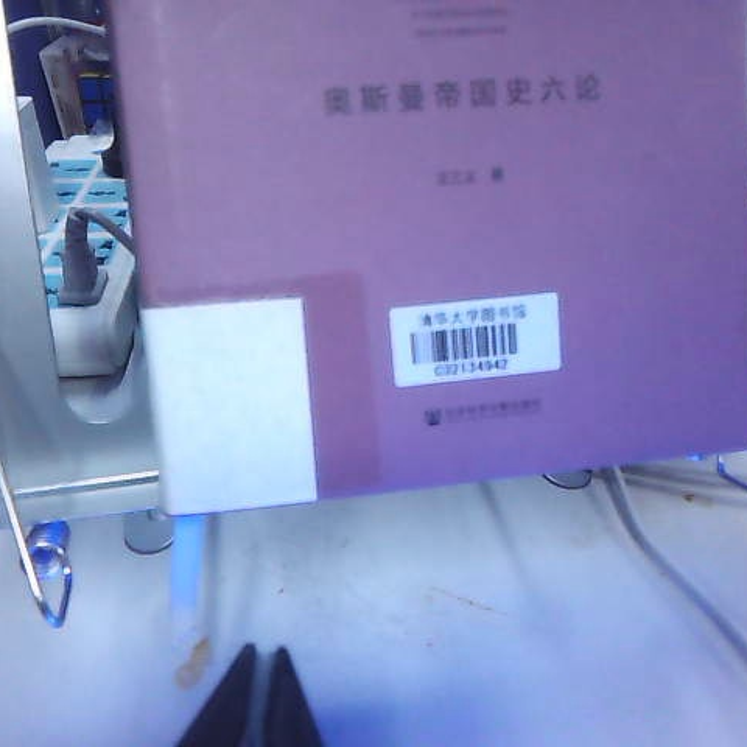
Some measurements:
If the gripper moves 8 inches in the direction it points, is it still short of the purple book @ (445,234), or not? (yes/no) No
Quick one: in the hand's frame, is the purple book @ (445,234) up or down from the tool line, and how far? Up: 1.2 inches
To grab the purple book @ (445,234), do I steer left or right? Right
